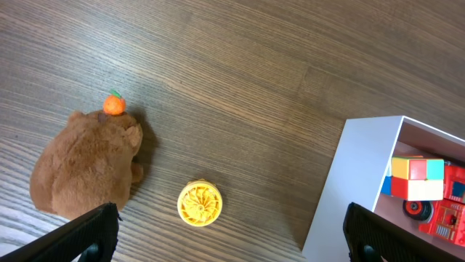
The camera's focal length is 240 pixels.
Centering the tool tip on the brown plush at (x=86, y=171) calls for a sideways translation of 12.4 centimeters left.
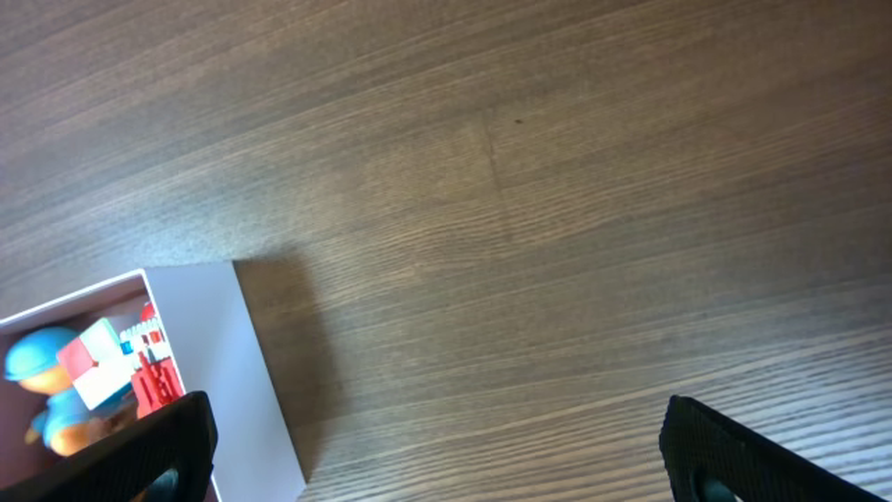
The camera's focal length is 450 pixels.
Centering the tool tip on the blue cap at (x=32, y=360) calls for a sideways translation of 30.3 centimeters left.
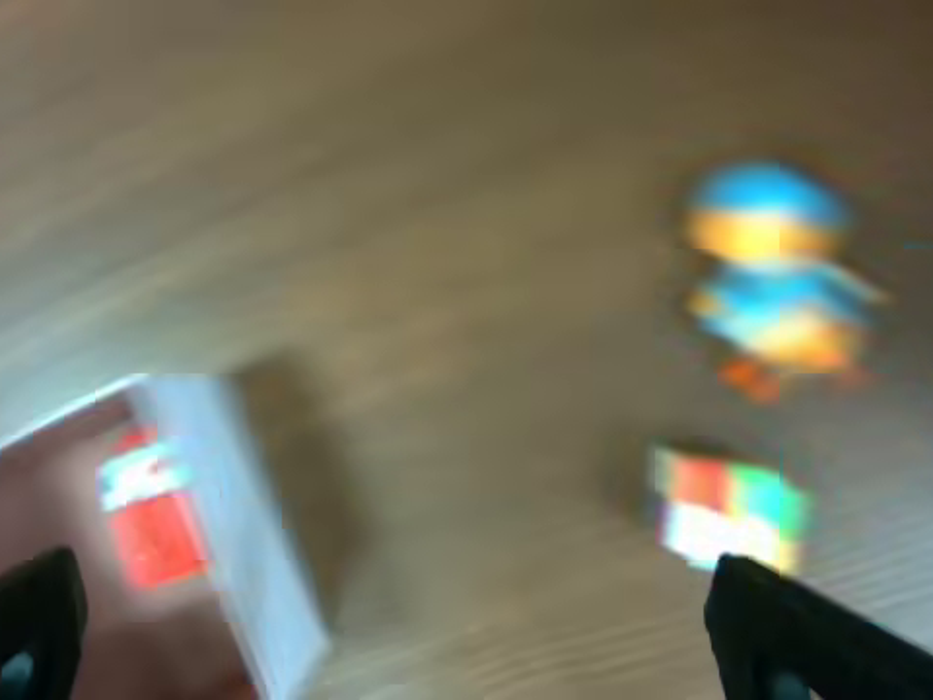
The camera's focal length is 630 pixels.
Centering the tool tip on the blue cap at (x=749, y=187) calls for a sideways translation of 19.5 centimeters right.
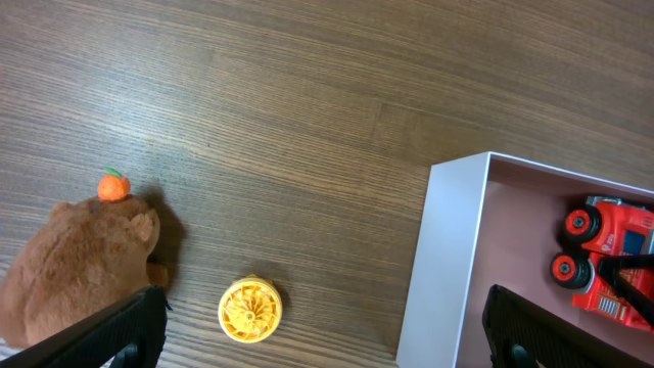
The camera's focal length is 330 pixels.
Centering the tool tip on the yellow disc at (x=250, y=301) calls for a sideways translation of 6.2 centimeters left.
